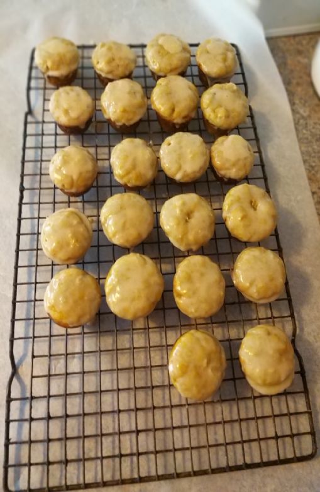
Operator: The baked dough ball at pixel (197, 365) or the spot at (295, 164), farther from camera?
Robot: The spot at (295, 164).
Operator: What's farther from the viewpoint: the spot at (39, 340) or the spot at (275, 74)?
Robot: The spot at (275, 74).
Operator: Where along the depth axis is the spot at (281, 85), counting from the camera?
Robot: 650 mm.
